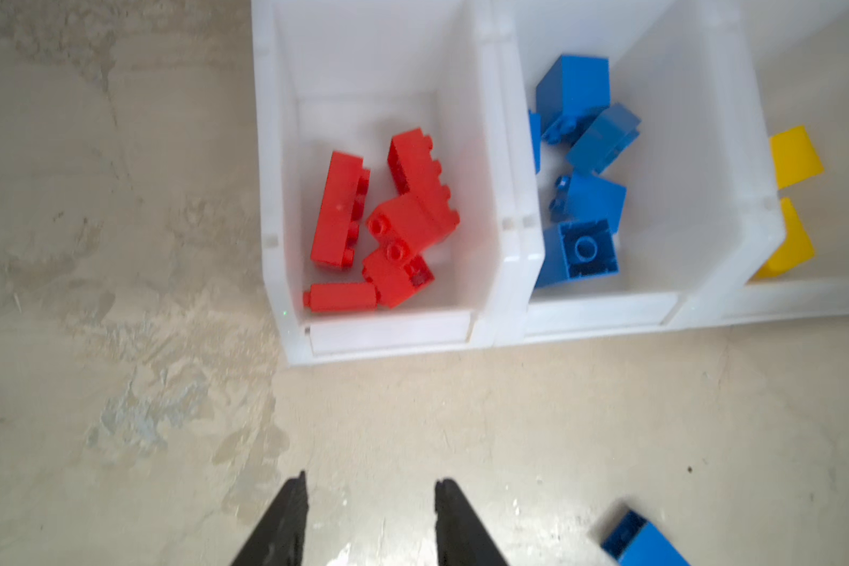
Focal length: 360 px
**With x set to the red lego located at (346, 189)'s center column, would img[:, x:] contain the square yellow brick located at (796, 160)'s center? Format: JSON**
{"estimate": "yes"}

**Would denying that the small yellow brick located at (796, 251) is to the right of the red lego located at (346, 189) be a mistake? Format: JSON**
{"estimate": "yes"}

**Would turning the camera right swing it away from or toward the blue brick located at (571, 93)? Format: JSON**
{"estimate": "toward"}

**Suppose a grasp at the current spot misses the blue lego located at (653, 564). Seen from the camera, which side of the blue lego located at (653, 564) did the empty grasp land on, left or right? Format: JSON**
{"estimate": "left"}

**Which side edge of the image does the small yellow brick located at (796, 251) fail to be nearer to than the blue lego located at (653, 564), right or left? Format: JSON**
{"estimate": "left"}

